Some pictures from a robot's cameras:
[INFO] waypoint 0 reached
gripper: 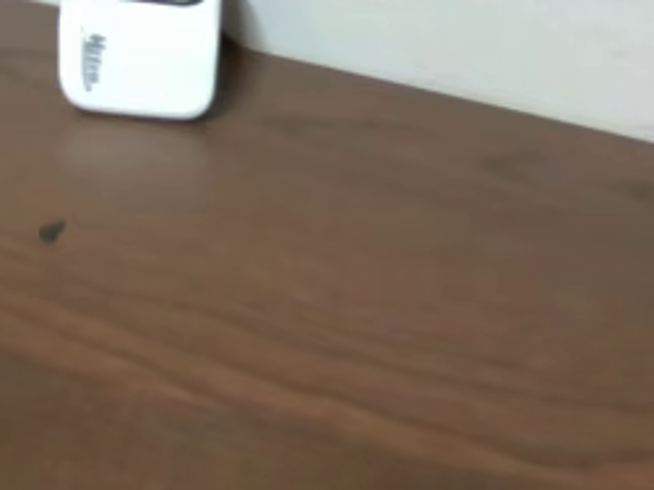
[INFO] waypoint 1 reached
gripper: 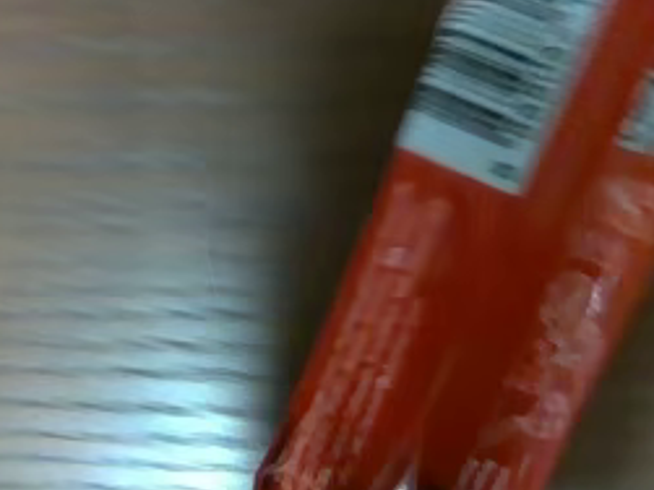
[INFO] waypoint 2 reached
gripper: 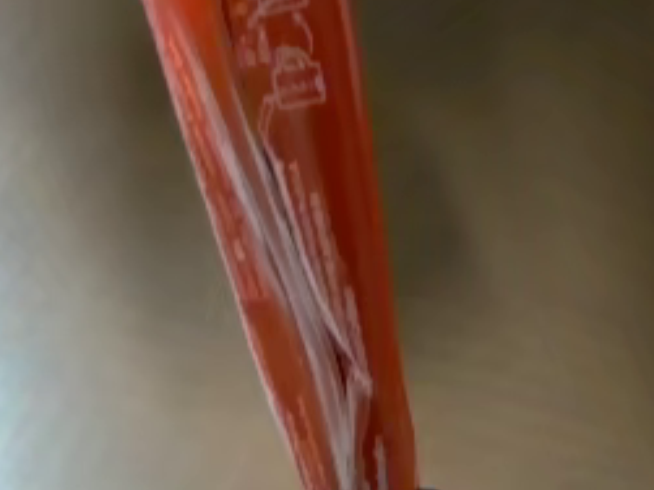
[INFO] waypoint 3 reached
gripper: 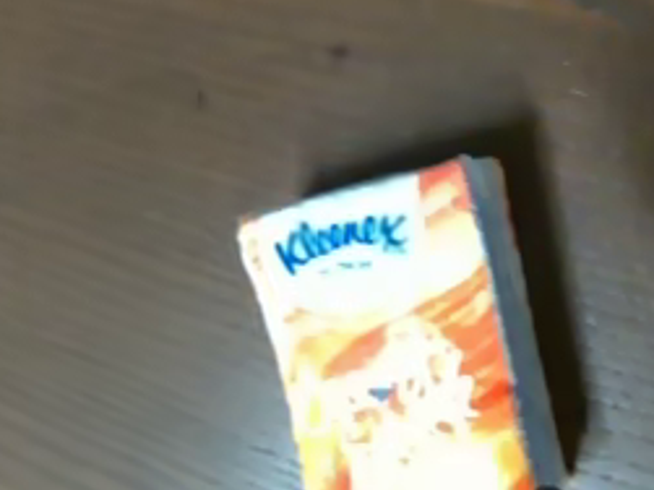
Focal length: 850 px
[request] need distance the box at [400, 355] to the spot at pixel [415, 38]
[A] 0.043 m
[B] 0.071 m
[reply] B
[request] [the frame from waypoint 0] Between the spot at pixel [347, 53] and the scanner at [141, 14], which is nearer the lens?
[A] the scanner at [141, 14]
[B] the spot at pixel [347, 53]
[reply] A
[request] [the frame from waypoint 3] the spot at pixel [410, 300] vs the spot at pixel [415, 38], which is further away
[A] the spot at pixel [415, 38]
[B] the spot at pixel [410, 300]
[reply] A
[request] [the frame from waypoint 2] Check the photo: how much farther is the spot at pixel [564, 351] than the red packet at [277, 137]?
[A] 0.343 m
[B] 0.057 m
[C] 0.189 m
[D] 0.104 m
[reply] D
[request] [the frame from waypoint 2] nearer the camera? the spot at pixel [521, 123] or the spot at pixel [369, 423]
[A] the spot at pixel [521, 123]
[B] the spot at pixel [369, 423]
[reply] B
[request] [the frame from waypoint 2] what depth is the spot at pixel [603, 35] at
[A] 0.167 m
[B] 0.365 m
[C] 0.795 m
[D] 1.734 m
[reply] A
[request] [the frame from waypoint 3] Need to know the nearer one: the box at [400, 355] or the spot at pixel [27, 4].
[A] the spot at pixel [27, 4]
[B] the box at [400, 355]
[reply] B
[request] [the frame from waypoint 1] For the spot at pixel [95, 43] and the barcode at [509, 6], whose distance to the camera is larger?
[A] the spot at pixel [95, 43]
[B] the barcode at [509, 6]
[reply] A
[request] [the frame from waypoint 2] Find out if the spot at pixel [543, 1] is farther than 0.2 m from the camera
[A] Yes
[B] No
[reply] B
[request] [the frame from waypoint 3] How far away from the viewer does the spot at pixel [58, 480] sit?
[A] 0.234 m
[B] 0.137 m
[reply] A
